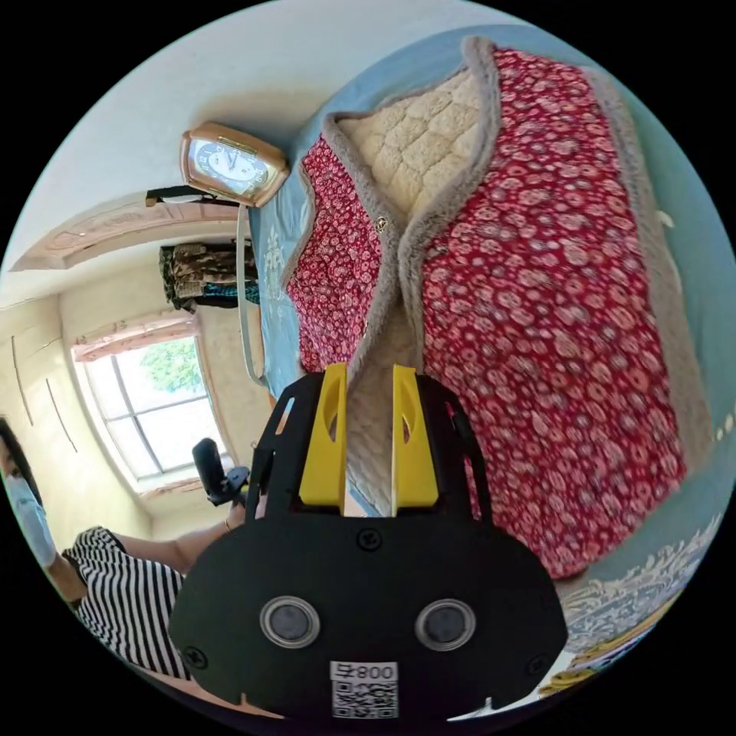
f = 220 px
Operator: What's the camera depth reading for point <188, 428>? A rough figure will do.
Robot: Approximately 230 cm
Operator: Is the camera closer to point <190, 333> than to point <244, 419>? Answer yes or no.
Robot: Yes
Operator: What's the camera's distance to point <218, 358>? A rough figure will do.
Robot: Approximately 219 cm
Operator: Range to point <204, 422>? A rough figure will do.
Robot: Approximately 242 cm
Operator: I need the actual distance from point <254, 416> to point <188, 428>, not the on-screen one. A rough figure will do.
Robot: Approximately 102 cm
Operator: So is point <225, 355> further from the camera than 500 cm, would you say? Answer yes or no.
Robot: No
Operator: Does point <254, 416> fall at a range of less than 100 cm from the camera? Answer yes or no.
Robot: No
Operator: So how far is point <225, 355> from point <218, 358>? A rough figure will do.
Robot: Approximately 9 cm
